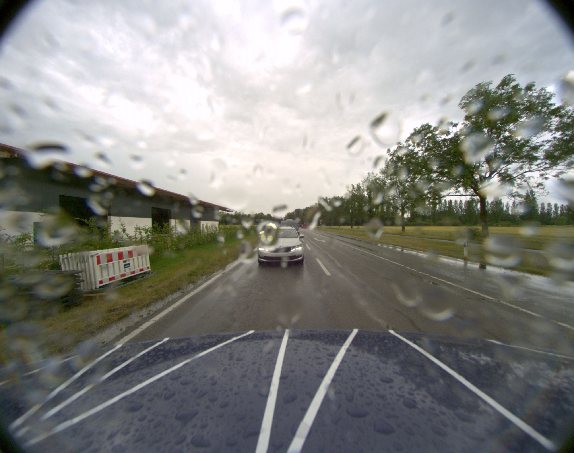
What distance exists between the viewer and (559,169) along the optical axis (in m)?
15.9

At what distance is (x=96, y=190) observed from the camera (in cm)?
2476

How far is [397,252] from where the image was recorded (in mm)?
9955

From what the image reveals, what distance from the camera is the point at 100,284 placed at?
18.3 feet

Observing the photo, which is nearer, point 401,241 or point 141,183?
point 401,241

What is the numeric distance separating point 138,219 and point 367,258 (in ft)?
118

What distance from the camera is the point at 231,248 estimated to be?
15147mm

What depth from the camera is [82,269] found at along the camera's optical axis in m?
5.38

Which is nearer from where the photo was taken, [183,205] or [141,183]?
[141,183]

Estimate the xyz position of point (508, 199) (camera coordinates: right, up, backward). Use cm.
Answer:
(2067, 273, -1888)

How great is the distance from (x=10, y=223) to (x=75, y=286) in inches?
883

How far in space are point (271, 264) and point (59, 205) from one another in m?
27.1

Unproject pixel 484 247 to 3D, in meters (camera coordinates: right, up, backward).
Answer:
(11.59, -1.12, -11.89)

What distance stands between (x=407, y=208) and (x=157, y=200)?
4150 cm

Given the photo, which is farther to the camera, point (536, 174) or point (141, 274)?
point (536, 174)

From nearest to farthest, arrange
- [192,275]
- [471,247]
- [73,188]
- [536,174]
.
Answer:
[192,275] < [471,247] < [536,174] < [73,188]

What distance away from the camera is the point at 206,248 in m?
16.1

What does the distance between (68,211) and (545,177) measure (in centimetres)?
7120

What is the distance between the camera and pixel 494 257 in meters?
9.18

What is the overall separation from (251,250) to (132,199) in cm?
2831

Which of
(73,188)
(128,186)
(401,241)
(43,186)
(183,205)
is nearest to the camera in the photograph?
(401,241)

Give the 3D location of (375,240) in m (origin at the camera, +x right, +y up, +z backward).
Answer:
(7.17, -0.94, -16.50)

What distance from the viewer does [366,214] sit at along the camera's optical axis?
54.2 meters
